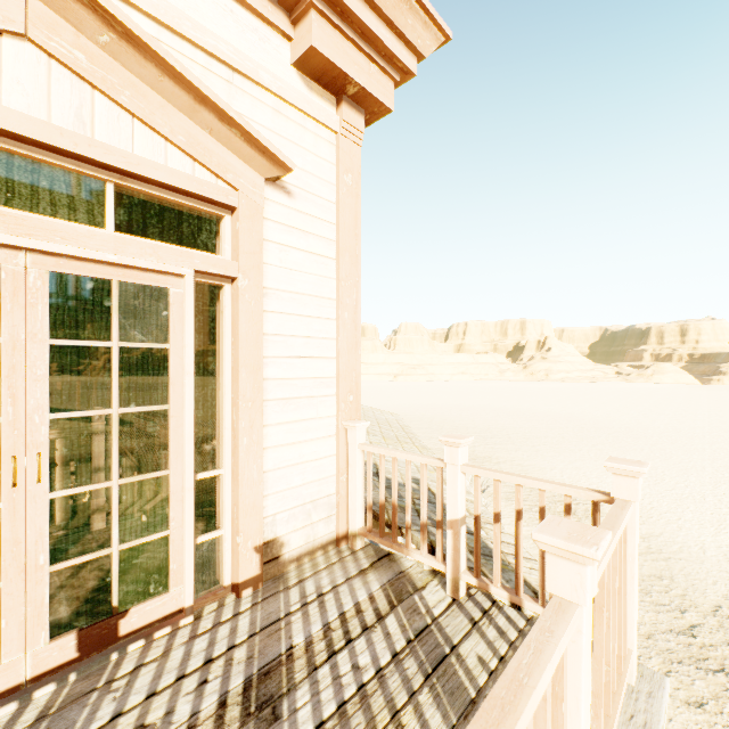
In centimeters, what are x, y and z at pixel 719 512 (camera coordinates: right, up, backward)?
(1196, -497, -1229)

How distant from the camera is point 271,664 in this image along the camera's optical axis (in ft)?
6.11

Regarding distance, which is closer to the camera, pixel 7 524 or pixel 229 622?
pixel 7 524

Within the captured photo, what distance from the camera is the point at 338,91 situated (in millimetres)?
2994

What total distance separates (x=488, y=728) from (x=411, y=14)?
13.7 feet

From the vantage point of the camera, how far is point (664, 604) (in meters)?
7.56

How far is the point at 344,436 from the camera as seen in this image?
3.09 m

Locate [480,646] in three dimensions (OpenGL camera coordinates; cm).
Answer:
(63, -154, -199)

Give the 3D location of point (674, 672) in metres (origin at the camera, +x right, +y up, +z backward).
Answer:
(5.01, -4.97, -5.88)

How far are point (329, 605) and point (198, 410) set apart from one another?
33.5 ft

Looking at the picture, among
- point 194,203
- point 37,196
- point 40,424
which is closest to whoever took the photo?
point 40,424

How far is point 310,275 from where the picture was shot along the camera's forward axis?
9.41ft

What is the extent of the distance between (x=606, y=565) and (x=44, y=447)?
2.45 m

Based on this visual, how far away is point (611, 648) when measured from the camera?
1.42m

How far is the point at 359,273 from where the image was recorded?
3223 millimetres

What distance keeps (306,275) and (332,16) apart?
1846 millimetres

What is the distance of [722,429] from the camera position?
27672 millimetres

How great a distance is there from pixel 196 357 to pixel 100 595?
974 centimetres

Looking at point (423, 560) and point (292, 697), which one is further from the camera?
point (423, 560)

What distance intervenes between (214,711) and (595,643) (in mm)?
1615

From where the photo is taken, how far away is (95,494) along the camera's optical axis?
3369mm

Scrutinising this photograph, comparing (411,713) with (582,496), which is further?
(582,496)

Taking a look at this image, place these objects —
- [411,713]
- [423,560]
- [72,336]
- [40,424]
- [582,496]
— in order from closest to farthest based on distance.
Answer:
[411,713]
[40,424]
[582,496]
[423,560]
[72,336]
